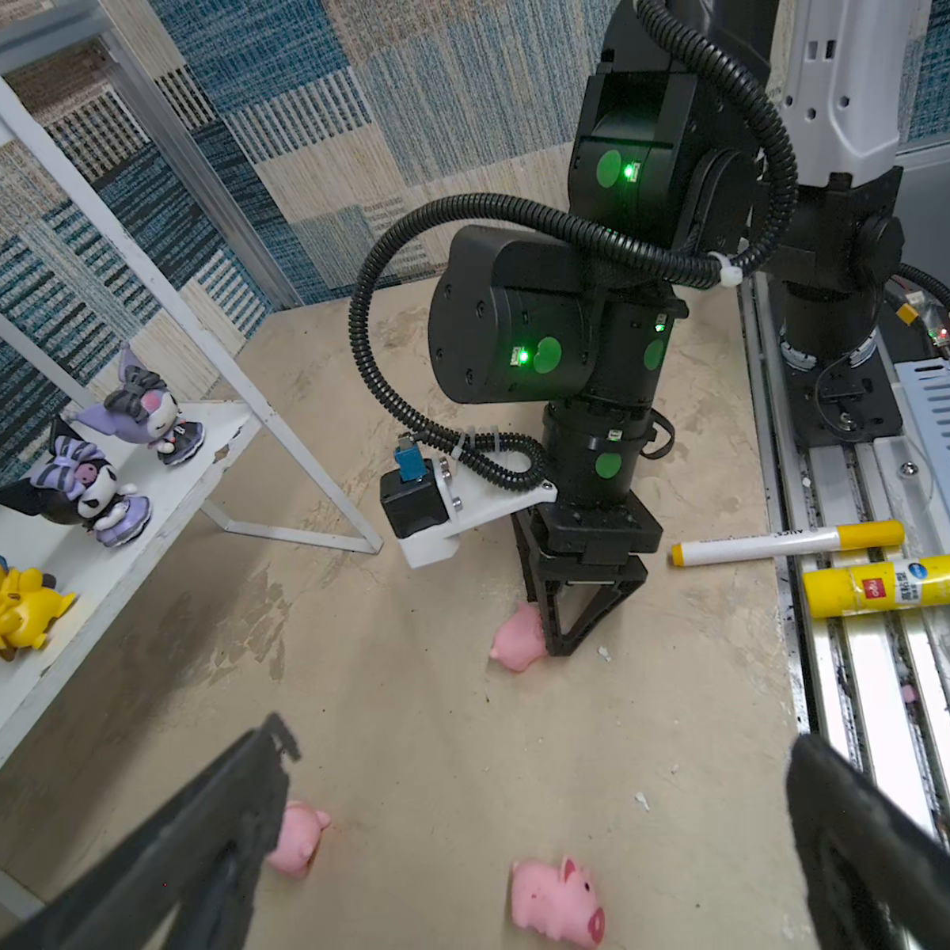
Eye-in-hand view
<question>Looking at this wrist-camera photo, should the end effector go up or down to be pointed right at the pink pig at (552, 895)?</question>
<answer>Down.</answer>
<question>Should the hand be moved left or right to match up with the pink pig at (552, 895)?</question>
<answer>Right.</answer>
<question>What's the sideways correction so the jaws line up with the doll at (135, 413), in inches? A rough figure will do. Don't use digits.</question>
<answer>Nine inches to the left.</answer>
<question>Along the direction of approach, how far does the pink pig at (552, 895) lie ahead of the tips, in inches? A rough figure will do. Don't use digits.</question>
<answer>Three inches.</answer>
